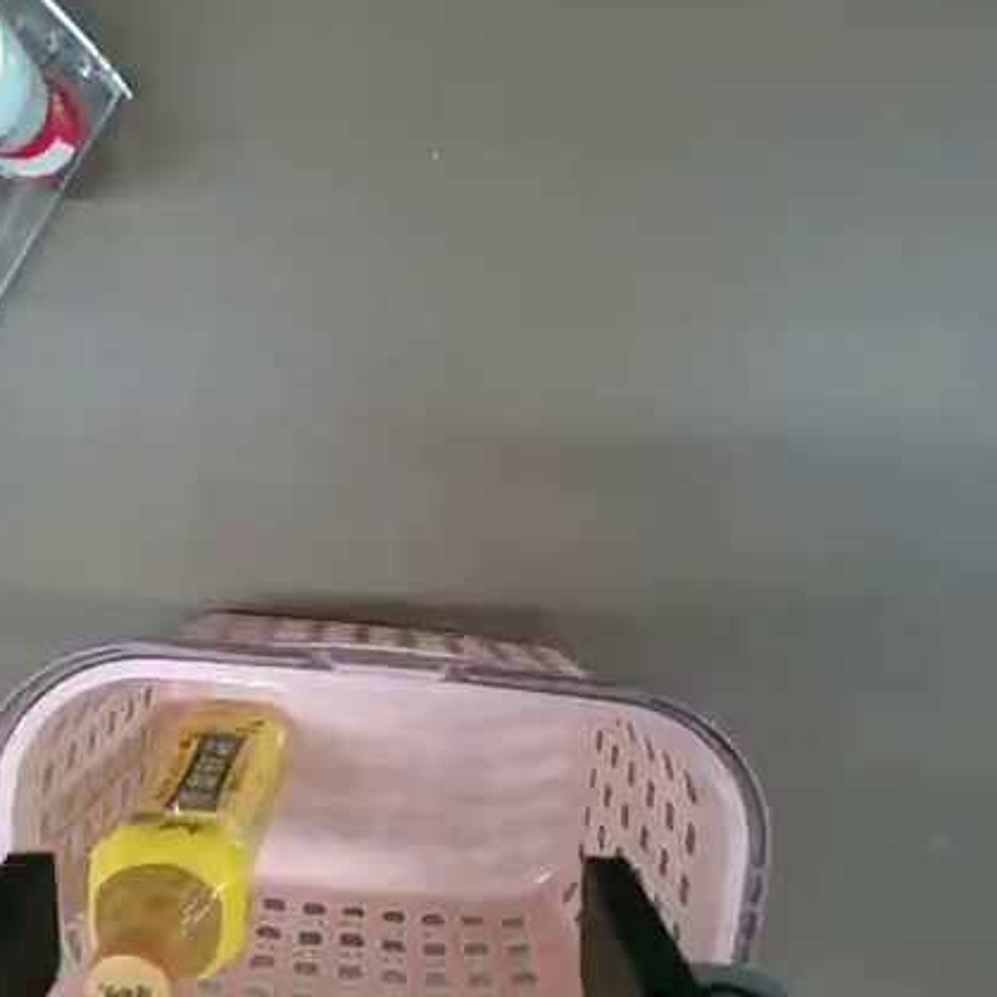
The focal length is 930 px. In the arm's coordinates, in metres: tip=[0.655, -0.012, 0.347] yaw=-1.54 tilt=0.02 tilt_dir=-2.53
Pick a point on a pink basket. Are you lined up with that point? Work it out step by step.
Pink basket: pixel (403, 988)
Where the gripper would land: (360, 571)
Gap right in the image: about 0.022 m
Gap up in the image: about -0.190 m
Image right, in the arm's axes = (cos(yaw), sin(yaw)) = (cos(-1.54), sin(-1.54)) = (0.031, -1.000)
Image up, in the arm's axes = (-sin(yaw), cos(yaw)) = (1.000, 0.031)
Move = gap right * image right + gap up * image up = 0.022 * (0.031, -1.000) + (-0.190) * (1.000, 0.031) = (-0.189, -0.028) m
Goal = tip + move = (0.655, -0.012) + (-0.189, -0.028) = (0.466, -0.040) m
Distance to move = sqrt((-0.189)^2 + (-0.028)^2) = 0.191 m
Lined up (within 0.02 m)? 0.191 >= 0.02, so no
